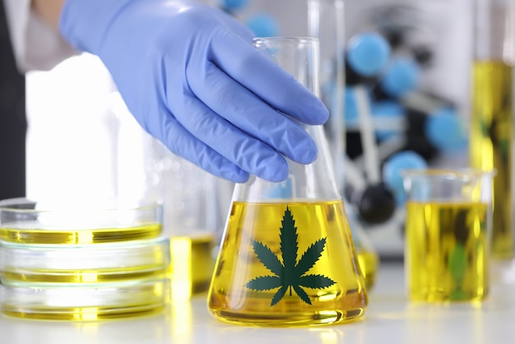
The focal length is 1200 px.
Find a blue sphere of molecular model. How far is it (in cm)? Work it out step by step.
Position in the image: (396, 170)
Opposite edges: (391, 188), (411, 151)
Size in the image = √((411 - 391)² + (188 - 151)²) = 42 px
True size ≈ 3.1 cm
Depth = focal length × true size / size in the image = 1200 × 3.1 / 42 = 88.6 cm
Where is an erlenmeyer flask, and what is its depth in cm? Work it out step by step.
Position in the image: (289, 234)
Opposite edges: (285, 326), (299, 39)
Size in the image = √((299 - 285)² + (326 - 39)²) = 287 px
True size ≈ 14.1 cm
Depth = focal length × true size / size in the image = 1200 × 14.1 / 287 = 59.0 cm
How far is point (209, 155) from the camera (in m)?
0.63
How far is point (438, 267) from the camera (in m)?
0.68
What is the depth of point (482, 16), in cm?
96.4
